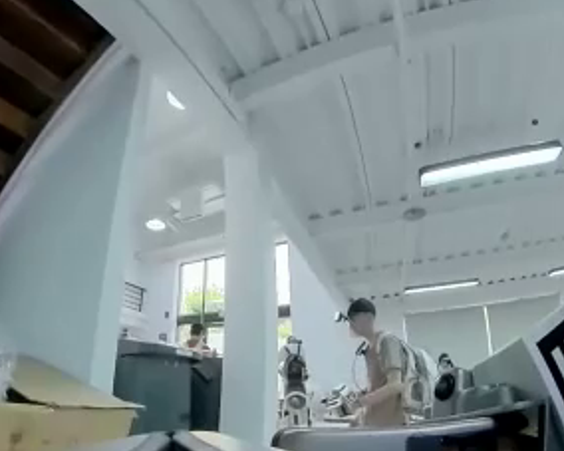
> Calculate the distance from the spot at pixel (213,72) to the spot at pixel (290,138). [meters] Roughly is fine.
around 1.00 meters
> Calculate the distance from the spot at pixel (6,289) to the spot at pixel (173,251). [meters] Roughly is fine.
around 2.90 meters
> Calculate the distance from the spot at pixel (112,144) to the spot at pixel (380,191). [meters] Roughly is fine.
around 2.81 meters
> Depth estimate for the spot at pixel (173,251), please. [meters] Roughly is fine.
around 3.94 meters
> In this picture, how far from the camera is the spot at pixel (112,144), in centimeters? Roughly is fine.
around 116 centimeters
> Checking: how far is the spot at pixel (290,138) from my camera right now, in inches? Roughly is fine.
around 102 inches
